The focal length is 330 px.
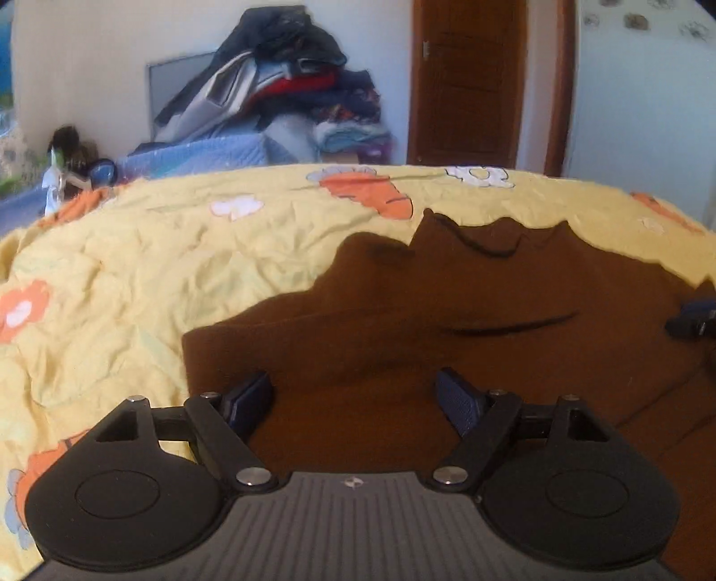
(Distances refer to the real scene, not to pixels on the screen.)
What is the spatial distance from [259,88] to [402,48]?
3.424 ft

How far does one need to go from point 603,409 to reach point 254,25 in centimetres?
197.6

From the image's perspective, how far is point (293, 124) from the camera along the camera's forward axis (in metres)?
1.514

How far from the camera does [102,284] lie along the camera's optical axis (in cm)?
21.3

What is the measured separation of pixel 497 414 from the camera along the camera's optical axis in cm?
8.5

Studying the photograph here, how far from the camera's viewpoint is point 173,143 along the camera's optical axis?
1432mm

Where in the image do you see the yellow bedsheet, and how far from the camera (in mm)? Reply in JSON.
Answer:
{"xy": [134, 268], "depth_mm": 231}

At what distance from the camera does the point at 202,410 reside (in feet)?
0.284

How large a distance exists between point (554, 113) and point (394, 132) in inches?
46.64

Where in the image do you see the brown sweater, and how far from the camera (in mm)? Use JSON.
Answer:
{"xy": [448, 313], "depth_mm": 179}

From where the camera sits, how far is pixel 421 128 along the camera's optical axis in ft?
6.671

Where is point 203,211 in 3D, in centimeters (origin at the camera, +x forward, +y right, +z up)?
(31.6, -15.5, 9.0)

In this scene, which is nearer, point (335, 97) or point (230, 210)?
point (230, 210)

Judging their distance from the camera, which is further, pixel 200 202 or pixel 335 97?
pixel 335 97

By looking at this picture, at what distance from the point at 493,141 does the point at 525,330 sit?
2.473m

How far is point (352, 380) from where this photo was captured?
0.475 ft

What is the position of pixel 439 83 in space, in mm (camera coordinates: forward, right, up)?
(1856, 579, 1436)

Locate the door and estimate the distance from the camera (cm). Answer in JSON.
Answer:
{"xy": [470, 81], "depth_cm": 185.6}

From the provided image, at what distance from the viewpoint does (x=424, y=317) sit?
0.568 feet
